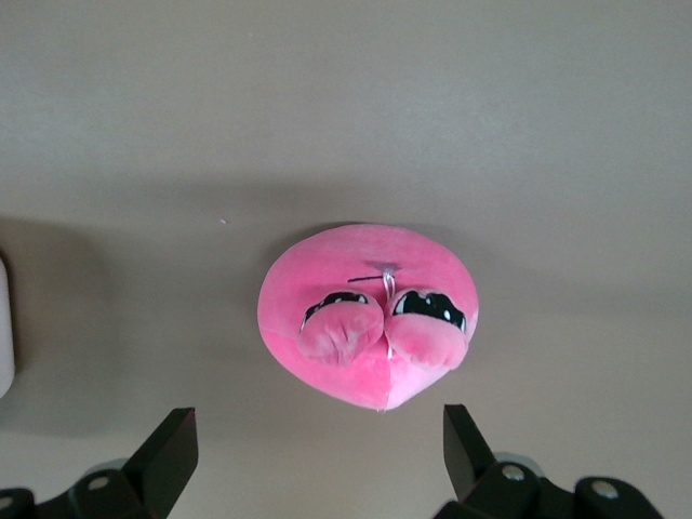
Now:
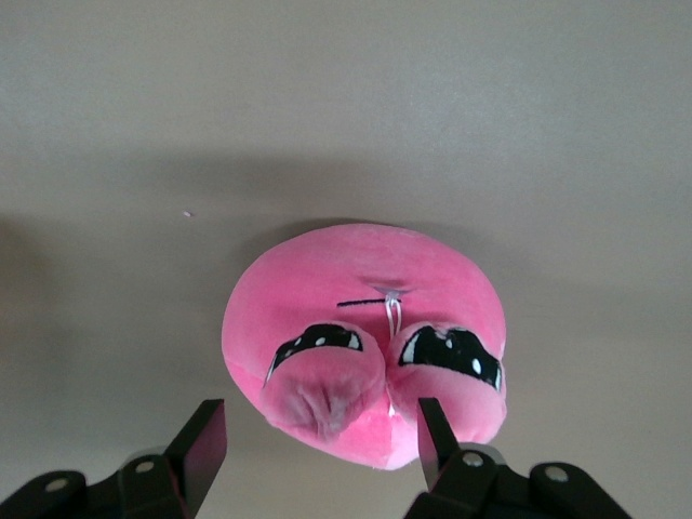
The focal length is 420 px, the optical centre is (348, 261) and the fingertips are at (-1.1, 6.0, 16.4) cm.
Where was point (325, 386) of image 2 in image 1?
[344, 325]
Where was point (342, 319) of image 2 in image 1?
[352, 289]
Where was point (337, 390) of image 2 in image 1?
[352, 326]
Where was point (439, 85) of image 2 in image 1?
[421, 116]
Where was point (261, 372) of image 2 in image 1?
[292, 333]
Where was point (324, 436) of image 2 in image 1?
[344, 360]
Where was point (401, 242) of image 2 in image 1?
[394, 236]
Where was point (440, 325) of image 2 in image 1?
[422, 290]
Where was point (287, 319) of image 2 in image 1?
[310, 293]
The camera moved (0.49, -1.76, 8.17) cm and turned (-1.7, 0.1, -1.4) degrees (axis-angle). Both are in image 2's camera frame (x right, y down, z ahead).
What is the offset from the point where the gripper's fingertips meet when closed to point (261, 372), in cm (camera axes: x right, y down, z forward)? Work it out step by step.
In image 1: (292, 333)
Lens distortion: small
Without the rotation = (292, 333) rotated by (1.7, -0.1, 1.4) degrees = (290, 319)
Disparity in y = 319 - 372 = -53 px
Pixels from centre = 319 - 261 = 58 px
Depth = (focal length * move down - pixels from centre * move ahead) / disparity = (420 * (-1.76) - 58 * 8.17) / (-53) = (-739.2 - 473.86) / (-53) = -1213.06 / (-53) = 22.9 cm
Right of the camera = (x - centre x) * depth / focal length = (261 - 348) * 22.9 / 420 = -4.7 cm
Down from the camera = (y - centre y) * depth / focal length = (372 - 261) * 22.9 / 420 = 6.1 cm
From the fingertips = (right, down, depth) - fingertips = (-4.7, 6.1, 22.9) - (-1.1, 6.0, 16.4) = (-3.6, 0.1, 6.5) cm
Between the fingers? no
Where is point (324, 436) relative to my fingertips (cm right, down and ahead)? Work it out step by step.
In image 1: (344, 360)
Lens distortion: small
Without the rotation = (344, 360) rotated by (1.7, -0.1, 1.4) degrees = (341, 347)
Disparity in y = 347 - 436 = -89 px
Pixels from centre = 347 - 261 = 86 px
Depth = (focal length * move down - pixels from centre * move ahead) / disparity = (420 * (-1.76) - 86 * 8.17) / (-89) = (-739.2 - 702.62) / (-89) = -1441.82 / (-89) = 16.2 cm
Right of the camera = (x - centre x) * depth / focal length = (324 - 348) * 16.2 / 420 = -0.9 cm
Down from the camera = (y - centre y) * depth / focal length = (436 - 261) * 16.2 / 420 = 6.8 cm
From the fingertips = (right, down, depth) - fingertips = (-0.9, 6.8, 16.2) - (-1.1, 6.0, 16.4) = (0.2, 0.8, -0.2) cm
Between the fingers? yes
